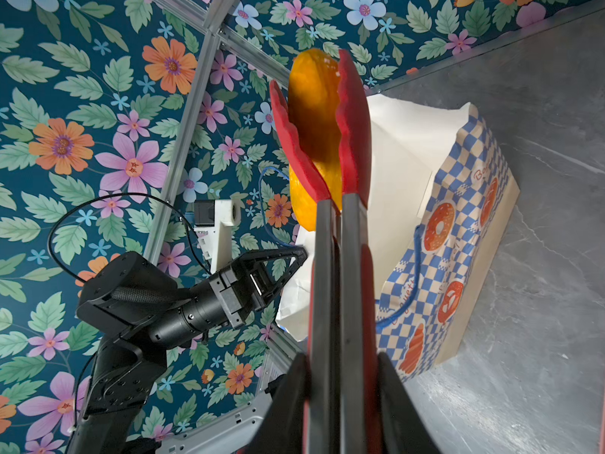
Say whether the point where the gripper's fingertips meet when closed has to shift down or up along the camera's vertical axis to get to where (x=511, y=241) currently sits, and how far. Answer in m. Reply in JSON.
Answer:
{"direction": "up", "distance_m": 0.025}

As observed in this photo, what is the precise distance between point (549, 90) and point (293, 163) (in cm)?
49.1

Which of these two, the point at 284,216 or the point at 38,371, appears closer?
the point at 38,371

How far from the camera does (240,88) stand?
0.768 metres

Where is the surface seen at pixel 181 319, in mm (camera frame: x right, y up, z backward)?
(-139, -101, -328)

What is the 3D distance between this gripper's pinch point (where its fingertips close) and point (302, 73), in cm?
12.2

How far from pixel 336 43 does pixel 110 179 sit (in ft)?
1.999

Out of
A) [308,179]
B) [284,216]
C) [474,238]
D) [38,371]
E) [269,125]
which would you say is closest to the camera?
[308,179]

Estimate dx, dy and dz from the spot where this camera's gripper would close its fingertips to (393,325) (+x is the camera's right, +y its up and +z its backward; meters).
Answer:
(0.084, -0.050, -0.166)

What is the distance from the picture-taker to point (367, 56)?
2.020 feet

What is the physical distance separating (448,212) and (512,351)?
0.264m

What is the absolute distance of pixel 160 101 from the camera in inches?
26.57

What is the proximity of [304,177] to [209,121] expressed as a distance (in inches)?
28.51

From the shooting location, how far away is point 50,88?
22.92 inches

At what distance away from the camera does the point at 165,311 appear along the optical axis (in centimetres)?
32.5

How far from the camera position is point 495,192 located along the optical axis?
25.9 centimetres

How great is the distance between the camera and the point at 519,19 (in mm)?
396

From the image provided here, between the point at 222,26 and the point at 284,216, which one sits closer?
the point at 222,26

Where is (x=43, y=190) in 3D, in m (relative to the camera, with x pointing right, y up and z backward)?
(-0.514, 0.070, -0.598)

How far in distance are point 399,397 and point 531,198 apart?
43.9cm

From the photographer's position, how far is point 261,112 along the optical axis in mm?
810

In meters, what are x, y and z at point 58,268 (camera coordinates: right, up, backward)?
(-0.503, -0.079, -0.622)

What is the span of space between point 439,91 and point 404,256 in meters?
0.461

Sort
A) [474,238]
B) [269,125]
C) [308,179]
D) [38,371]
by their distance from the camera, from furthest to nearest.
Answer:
1. [269,125]
2. [38,371]
3. [474,238]
4. [308,179]

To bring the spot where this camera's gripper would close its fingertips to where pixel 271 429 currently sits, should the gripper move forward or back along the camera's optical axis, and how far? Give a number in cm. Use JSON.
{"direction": "back", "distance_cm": 3.3}

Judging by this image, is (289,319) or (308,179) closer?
(308,179)

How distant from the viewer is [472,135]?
20.1 cm
